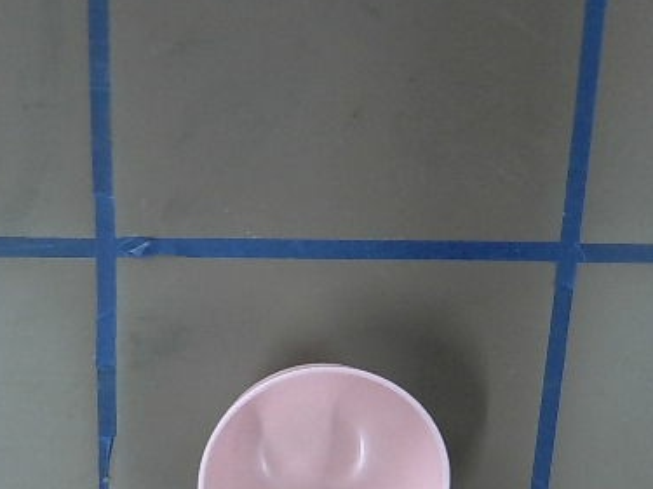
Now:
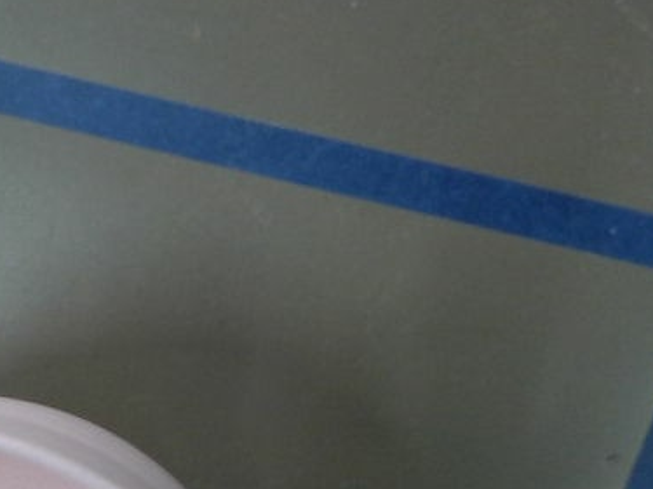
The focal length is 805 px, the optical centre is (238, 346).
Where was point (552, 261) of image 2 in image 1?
[498, 267]
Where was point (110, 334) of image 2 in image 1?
[332, 334]
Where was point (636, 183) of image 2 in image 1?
[521, 232]
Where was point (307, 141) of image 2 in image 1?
[397, 243]
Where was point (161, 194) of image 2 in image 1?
[344, 275]
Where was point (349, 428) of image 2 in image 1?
[434, 350]
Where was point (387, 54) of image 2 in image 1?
[420, 206]
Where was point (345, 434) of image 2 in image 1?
[433, 353]
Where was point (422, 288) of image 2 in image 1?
[451, 288]
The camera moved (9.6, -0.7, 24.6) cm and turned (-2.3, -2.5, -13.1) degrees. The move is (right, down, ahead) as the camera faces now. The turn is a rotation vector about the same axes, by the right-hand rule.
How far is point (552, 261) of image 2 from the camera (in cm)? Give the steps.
Match in image 1: (498, 267)
Lens distortion: small
With the camera's turn undone = (498, 267) rotated by (2.3, 2.5, 13.1) degrees = (553, 299)
Disparity in y = 299 - 261 = 38 px
Pixels from centre = 299 - 346 = -47 px
Depth = (focal length · move down - pixels from centre · move ahead) / disparity = (805 · (-0.7) - (-47) · 24.6) / 38 = (-563.5 - (-1156.2)) / 38 = 592.7 / 38 = 15.6 cm
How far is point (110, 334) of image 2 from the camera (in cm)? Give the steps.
Match in image 1: (332, 334)
Lens distortion: small
With the camera's turn undone = (332, 334) rotated by (2.3, 2.5, 13.1) degrees = (372, 328)
Disparity in x = 372 - 110 = 262 px
Pixels from centre = 372 - 238 = 134 px
Depth = (focal length · move right - pixels from centre · move ahead) / disparity = (805 · 9.6 - 134 · 24.6) / 262 = (7728 - 3296.4) / 262 = 4431.6 / 262 = 16.9 cm
